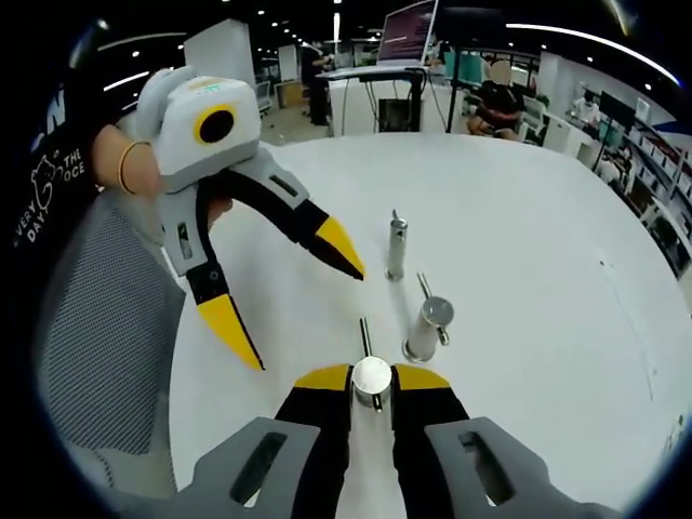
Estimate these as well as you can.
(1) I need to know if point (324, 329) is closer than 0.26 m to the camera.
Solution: Yes.
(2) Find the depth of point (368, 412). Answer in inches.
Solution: 5.5 in.
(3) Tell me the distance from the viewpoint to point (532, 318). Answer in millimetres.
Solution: 176 mm.
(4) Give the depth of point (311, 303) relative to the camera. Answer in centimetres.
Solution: 20.4 cm.
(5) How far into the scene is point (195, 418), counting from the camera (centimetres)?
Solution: 12.5 cm.
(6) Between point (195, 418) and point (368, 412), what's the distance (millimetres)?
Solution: 153 mm.
